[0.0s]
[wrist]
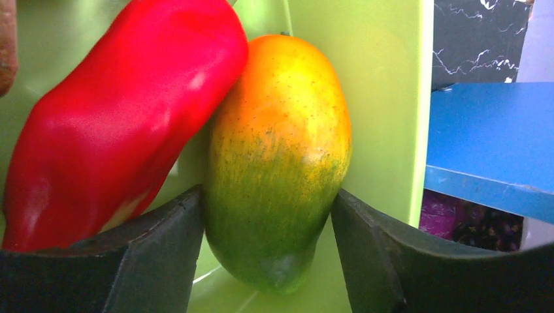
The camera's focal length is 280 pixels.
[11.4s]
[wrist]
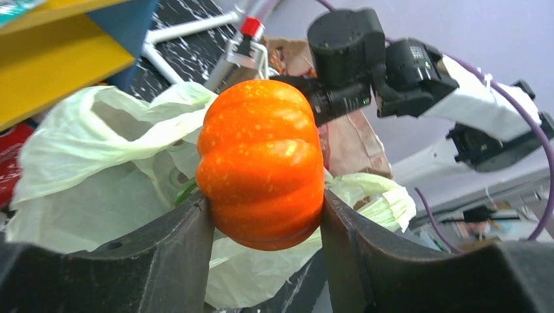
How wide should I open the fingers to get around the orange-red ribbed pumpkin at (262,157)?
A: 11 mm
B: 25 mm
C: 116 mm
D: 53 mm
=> D
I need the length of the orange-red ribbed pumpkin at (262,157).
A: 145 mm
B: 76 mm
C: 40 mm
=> B
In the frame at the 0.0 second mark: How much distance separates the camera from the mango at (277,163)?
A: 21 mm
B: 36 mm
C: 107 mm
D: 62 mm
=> C
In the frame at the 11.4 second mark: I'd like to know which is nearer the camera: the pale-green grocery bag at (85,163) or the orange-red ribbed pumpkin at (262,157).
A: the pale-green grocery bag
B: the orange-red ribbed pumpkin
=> B
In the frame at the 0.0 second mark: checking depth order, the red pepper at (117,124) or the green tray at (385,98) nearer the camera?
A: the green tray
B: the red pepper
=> B
